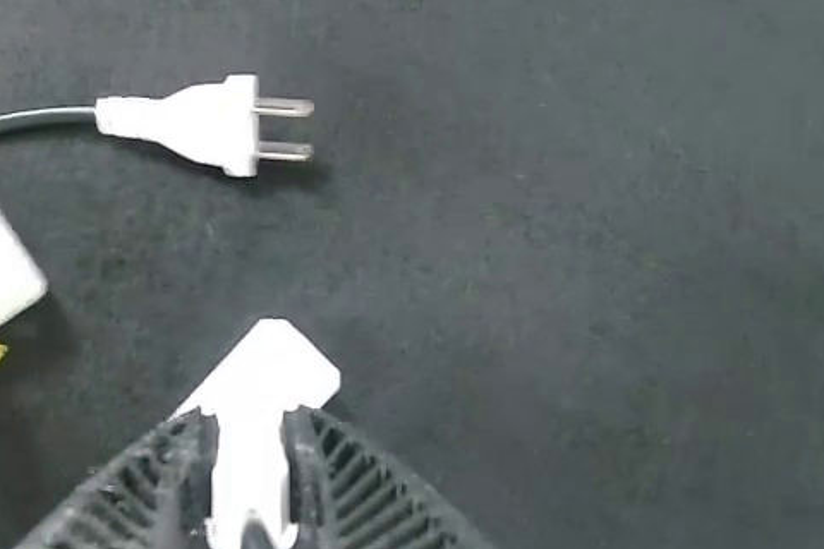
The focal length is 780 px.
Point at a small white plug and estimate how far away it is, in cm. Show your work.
Location: (208, 124)
Edge pixels: (200, 84), (209, 164)
Size in pixels = √((209 − 200)² + (164 − 84)²) = 81 px
Real size ≈ 2.0 cm
Depth = focal length × real size / size in pixels = 780 × 2.0 / 81 = 19.3 cm
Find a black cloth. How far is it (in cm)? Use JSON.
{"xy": [563, 244], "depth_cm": 20.8}
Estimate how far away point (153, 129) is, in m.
0.20
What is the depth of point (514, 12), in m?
0.22
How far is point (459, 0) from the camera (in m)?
0.22
